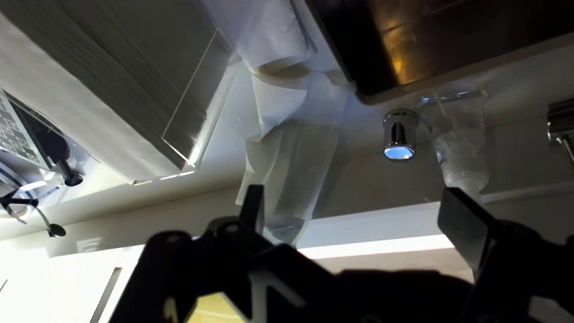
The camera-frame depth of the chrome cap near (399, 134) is 17 inches.
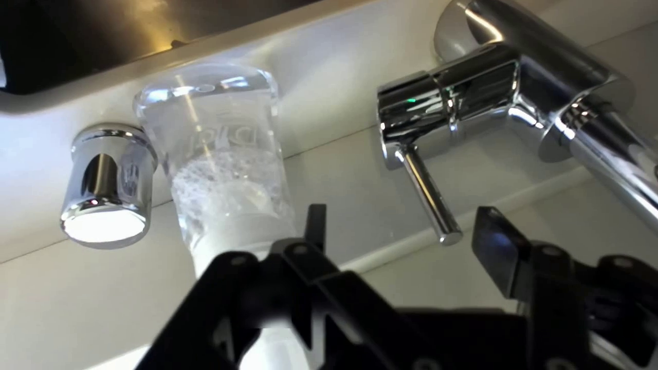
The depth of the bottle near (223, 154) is 7 inches.
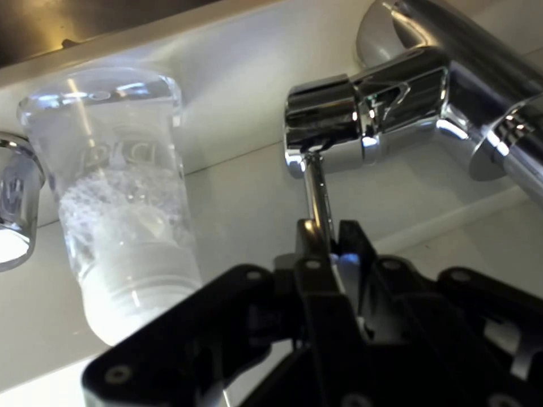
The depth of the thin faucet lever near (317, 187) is 8 inches.
